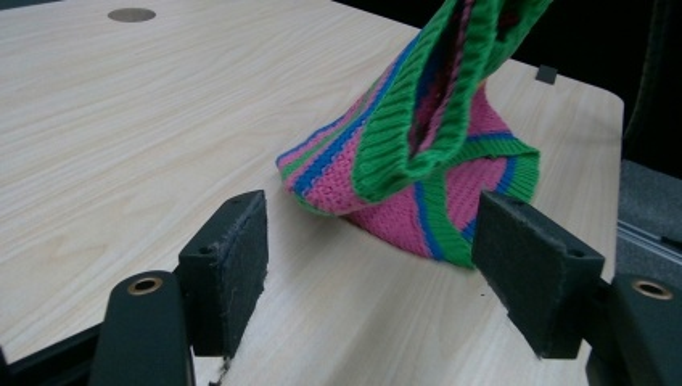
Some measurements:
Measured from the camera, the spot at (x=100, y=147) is 23.3 centimeters away.
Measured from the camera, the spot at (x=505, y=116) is 32.5 centimeters away.
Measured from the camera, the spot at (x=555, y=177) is 26.6 centimeters away.
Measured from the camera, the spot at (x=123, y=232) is 18.7 centimeters away.
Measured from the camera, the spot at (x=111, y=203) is 20.0 centimeters away.
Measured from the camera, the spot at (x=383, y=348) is 15.9 centimeters away.
